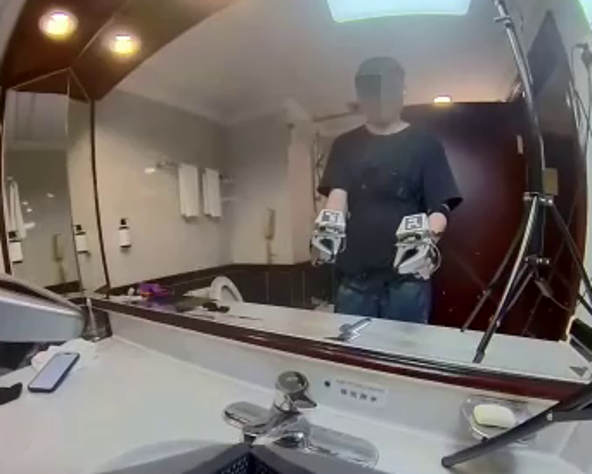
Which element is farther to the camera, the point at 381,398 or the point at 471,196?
the point at 471,196

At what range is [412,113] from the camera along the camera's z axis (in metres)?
1.56

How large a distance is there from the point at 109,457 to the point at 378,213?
107.6 cm

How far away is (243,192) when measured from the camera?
83.47 inches

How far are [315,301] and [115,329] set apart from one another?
5.994ft

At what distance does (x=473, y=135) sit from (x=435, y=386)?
157.5 centimetres

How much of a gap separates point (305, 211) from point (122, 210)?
1.37 metres

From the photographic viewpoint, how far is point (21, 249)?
88.3 cm

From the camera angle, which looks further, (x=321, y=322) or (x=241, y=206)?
(x=241, y=206)

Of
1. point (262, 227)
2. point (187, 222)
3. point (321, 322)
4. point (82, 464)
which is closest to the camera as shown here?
point (82, 464)

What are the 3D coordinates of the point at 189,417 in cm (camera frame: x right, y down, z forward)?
(-18.7, 31.6, 36.1)

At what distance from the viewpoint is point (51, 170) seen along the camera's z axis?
1029 mm

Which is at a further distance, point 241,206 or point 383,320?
point 241,206

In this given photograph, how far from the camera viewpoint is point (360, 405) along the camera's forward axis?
379 mm

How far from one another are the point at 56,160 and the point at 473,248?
7.412 ft

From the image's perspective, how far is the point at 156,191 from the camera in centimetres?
156.3

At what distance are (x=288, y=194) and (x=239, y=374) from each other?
1643 mm

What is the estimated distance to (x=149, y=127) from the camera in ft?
5.06

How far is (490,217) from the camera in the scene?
1.36 metres

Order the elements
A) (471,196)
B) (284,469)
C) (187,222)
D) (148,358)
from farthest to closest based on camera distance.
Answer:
(187,222) > (471,196) > (148,358) > (284,469)

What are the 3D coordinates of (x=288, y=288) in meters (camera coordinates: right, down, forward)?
(-0.057, 0.399, 2.043)

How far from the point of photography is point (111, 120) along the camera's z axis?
1.31m

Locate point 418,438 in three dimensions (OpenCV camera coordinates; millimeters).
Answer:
(210, 303, 320)
